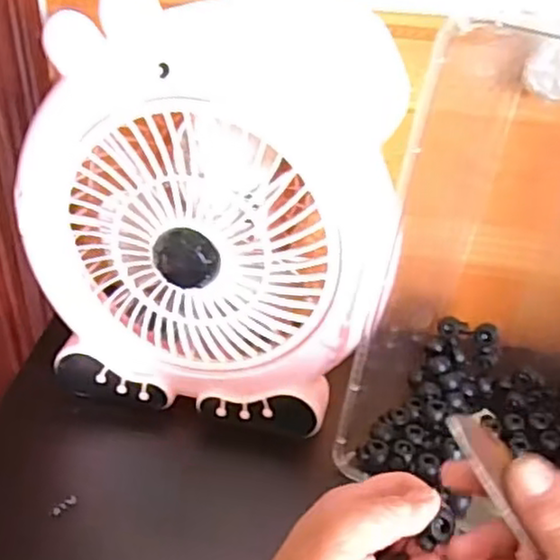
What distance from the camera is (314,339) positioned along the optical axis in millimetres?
463

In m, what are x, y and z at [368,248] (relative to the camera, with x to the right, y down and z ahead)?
(0.054, -0.019, 0.434)

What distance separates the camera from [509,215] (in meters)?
0.546

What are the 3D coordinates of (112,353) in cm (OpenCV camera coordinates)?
(-12.1, 5.3, 49.6)

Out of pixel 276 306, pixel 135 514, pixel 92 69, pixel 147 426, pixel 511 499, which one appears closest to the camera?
pixel 511 499

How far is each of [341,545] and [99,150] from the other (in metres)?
0.272

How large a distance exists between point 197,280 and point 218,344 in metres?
0.065

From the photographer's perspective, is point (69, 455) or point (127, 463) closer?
point (69, 455)

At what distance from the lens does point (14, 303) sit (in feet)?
2.142

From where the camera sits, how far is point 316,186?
416mm

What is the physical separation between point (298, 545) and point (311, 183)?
0.671ft

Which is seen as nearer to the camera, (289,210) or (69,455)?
(289,210)

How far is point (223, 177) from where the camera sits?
417 millimetres

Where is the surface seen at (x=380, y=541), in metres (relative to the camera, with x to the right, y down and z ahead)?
(0.046, 0.119, 0.312)

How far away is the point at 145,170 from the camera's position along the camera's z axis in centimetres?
42.4

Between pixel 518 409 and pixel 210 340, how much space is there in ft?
0.782

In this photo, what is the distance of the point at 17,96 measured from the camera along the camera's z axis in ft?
1.736

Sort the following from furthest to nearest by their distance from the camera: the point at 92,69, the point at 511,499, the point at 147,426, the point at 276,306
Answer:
the point at 147,426, the point at 276,306, the point at 92,69, the point at 511,499

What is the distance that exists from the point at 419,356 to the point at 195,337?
183mm

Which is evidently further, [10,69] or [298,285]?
[10,69]

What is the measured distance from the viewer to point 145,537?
0.574 meters

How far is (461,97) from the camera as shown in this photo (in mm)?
509

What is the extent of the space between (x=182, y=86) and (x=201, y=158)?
41mm
